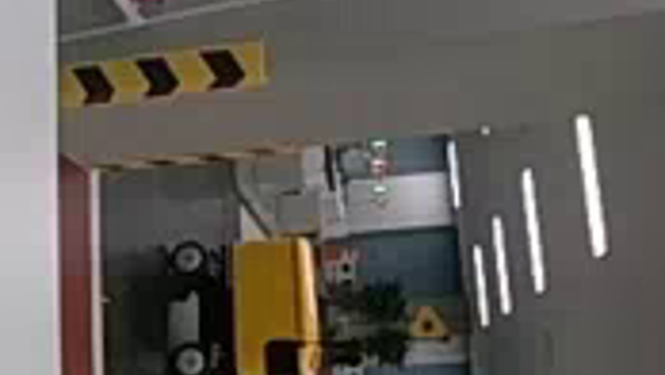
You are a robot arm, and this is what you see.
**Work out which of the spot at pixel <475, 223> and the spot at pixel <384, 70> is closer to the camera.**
The spot at pixel <384, 70>

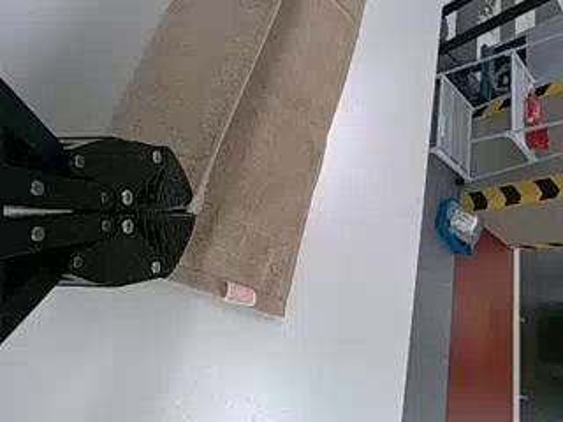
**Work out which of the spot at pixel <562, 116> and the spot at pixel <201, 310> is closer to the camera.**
The spot at pixel <201, 310>

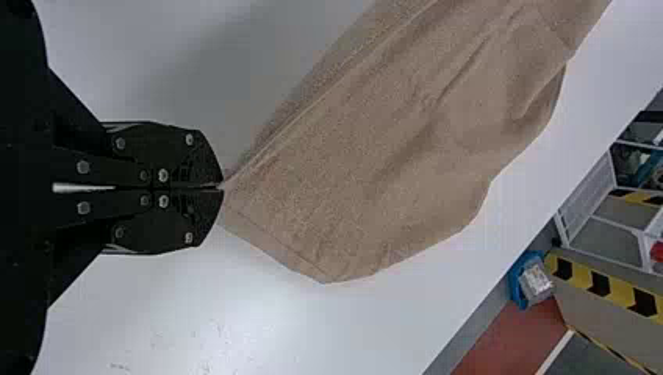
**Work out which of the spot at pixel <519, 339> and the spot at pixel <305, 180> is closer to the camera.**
The spot at pixel <305, 180>

